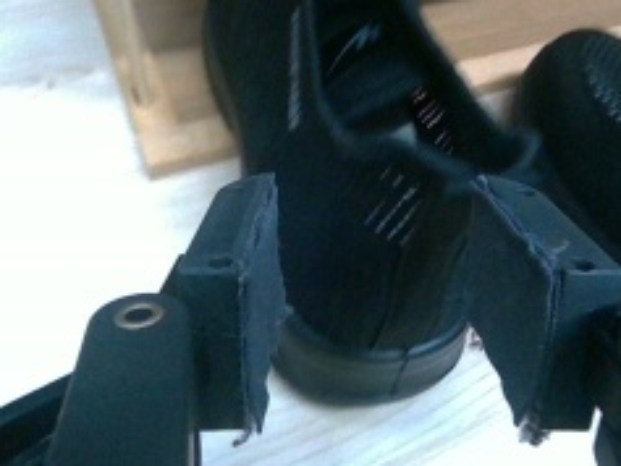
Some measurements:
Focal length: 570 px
Which of the surface at (352, 284) or the surface at (491, 247) is the shorter distance from the camera?
Options: the surface at (491, 247) | the surface at (352, 284)
the surface at (491, 247)
Can you tell me whether the surface at (113, 124) or the surface at (535, 244) is closer to the camera?
Options: the surface at (535, 244) | the surface at (113, 124)
the surface at (535, 244)
what depth is the surface at (355, 464) at
Options: 0.203 m | 0.335 m | 0.553 m
0.203 m
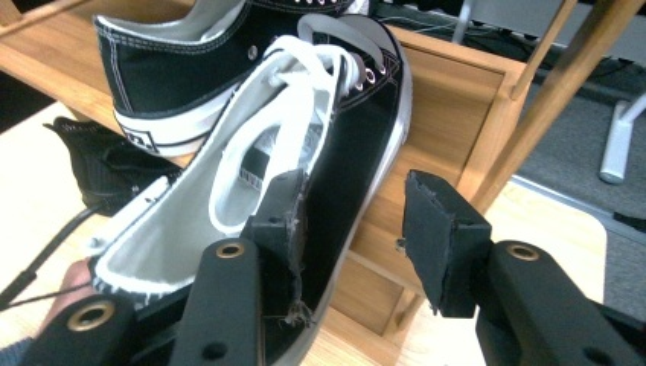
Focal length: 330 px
Which of the surface at (60, 218) or the surface at (489, 264) is the shorter distance from the camera?
Options: the surface at (60, 218) | the surface at (489, 264)
the surface at (489, 264)
Can you tell me whether the surface at (438, 220) or the surface at (640, 212) is closer to the camera?
Options: the surface at (640, 212) | the surface at (438, 220)
the surface at (438, 220)
what depth is the surface at (527, 325) at
Options: 0.378 m | 0.055 m | 0.199 m | 0.105 m
0.055 m
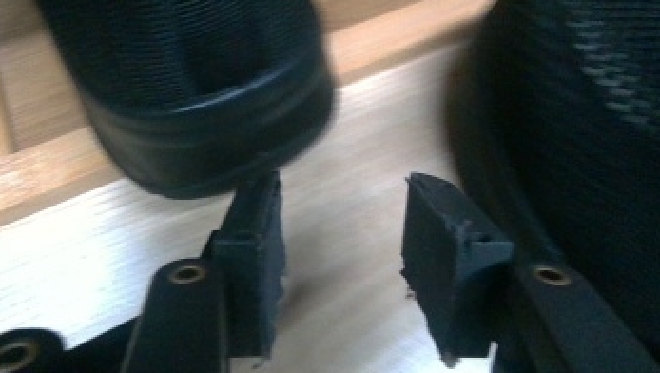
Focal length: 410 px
Which of the surface at (392, 40) or the surface at (73, 52) is the shorter distance from the camera?
Options: the surface at (392, 40) | the surface at (73, 52)
the surface at (73, 52)
Can you tell me whether the surface at (493, 136) or the surface at (626, 151) is closer to the camera?
Options: the surface at (493, 136) | the surface at (626, 151)
the surface at (626, 151)
what depth is the surface at (174, 63) at
Options: 0.092 m | 0.182 m | 0.357 m
0.092 m
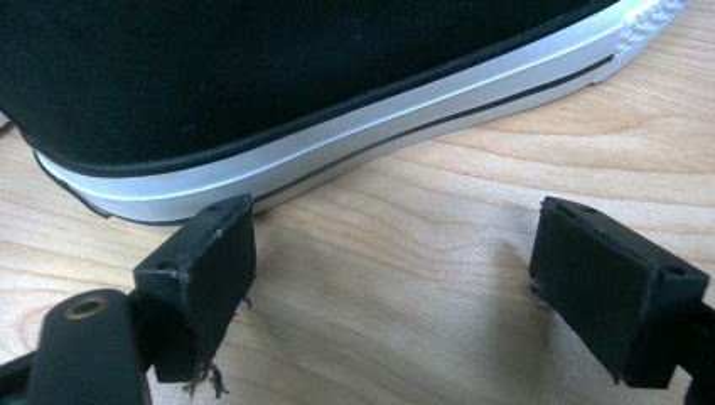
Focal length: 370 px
Which of the surface at (407, 44) or the surface at (132, 64) is the shorter distance from the camera?
Options: the surface at (407, 44) | the surface at (132, 64)
the surface at (132, 64)
what depth is the surface at (376, 194) at
Options: 0.113 m | 0.159 m
0.113 m
